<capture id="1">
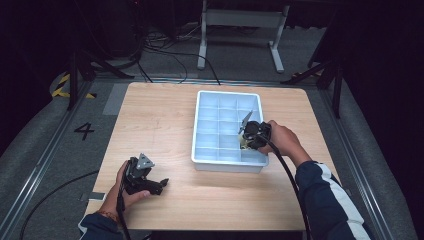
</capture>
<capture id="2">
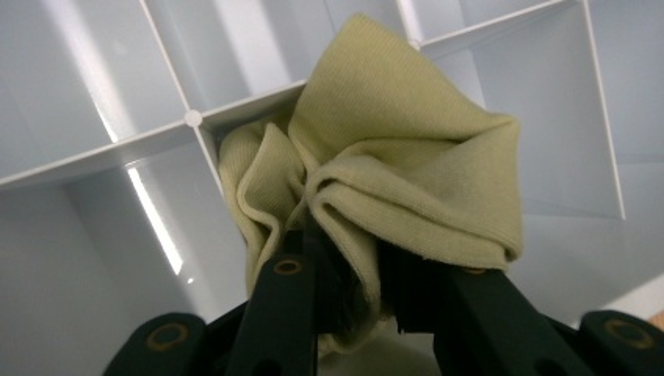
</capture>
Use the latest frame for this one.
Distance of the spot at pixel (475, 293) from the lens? about 6.0 centimeters
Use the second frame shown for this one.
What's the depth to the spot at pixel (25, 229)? about 9.7 centimeters
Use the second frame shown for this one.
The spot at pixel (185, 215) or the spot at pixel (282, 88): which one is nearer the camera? the spot at pixel (282, 88)
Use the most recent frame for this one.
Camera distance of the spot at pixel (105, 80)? about 11.9 centimeters
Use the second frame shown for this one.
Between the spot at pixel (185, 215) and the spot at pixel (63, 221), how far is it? about 3.9 centimeters
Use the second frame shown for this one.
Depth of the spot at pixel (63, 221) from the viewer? about 11.5 centimeters
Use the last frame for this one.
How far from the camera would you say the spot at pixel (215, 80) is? about 12.8 centimeters
